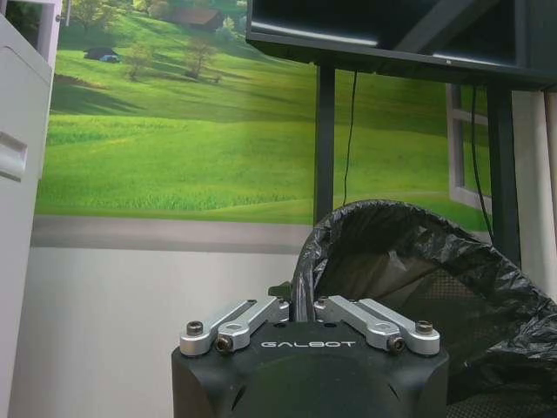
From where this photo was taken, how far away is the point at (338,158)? approx. 1020 mm
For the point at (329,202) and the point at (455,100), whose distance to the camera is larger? the point at (455,100)
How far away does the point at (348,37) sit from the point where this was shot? approx. 779 mm
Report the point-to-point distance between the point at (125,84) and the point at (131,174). approx. 266 mm
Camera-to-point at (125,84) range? approx. 974 mm
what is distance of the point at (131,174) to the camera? approx. 946 mm
